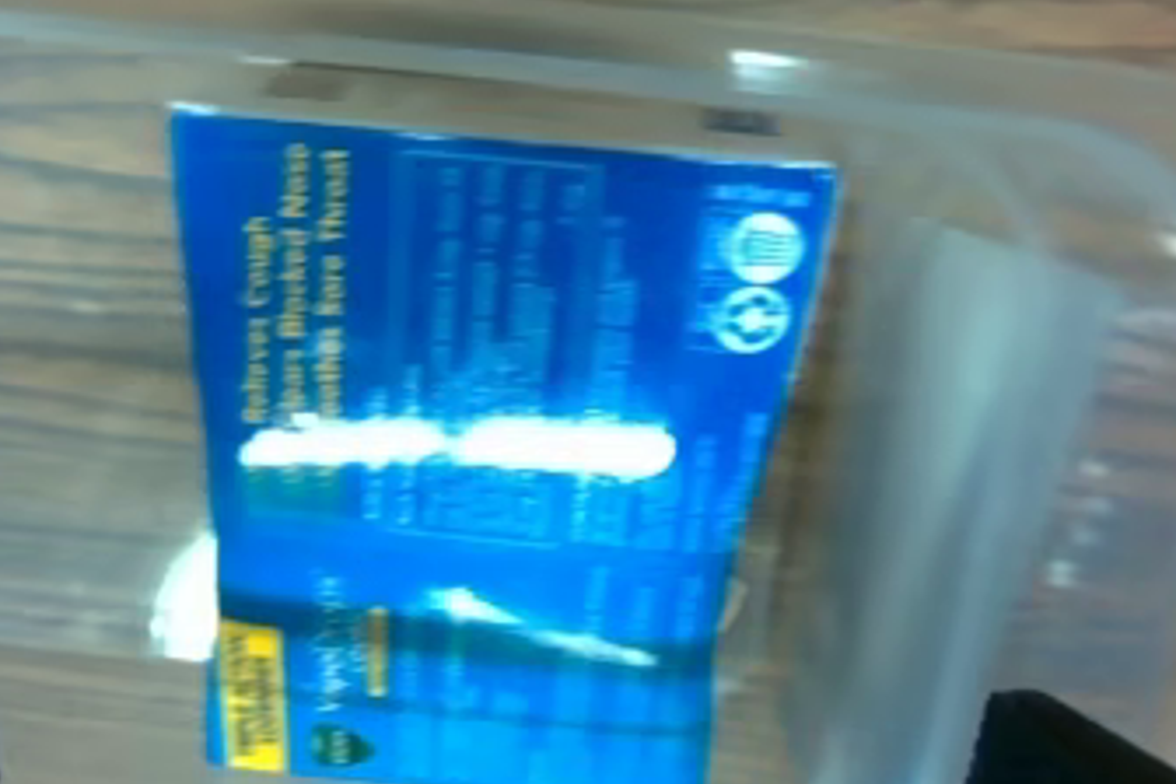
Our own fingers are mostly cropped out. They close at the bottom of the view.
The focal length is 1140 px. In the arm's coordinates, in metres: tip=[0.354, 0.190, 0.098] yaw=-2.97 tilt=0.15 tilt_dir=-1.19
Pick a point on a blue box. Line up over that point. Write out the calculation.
Blue box: at (498, 313)
Spot straight below the gripper: (478, 469)
Error right in the picture ≈ 0.002 m
Error up in the picture ≈ 0.023 m
Picture right, in the arm's axes = (cos(yaw), sin(yaw)) = (cos(-2.97), sin(-2.97)) = (-0.985, -0.171)
Picture up, in the arm's axes = (-sin(yaw), cos(yaw)) = (0.171, -0.985)
Move = error right × picture right + error up × picture up = 0.002 × (-0.985, -0.171) + 0.023 × (0.171, -0.985) = (0.002, -0.023) m
Target = tip + move = (0.354, 0.190) + (0.002, -0.023) = (0.356, 0.167) m
Distance to move = √(0.002² + (-0.023)²) = 0.023 m
Already lined up (within 0.02 m)? 0.023 ≥ 0.02, so no
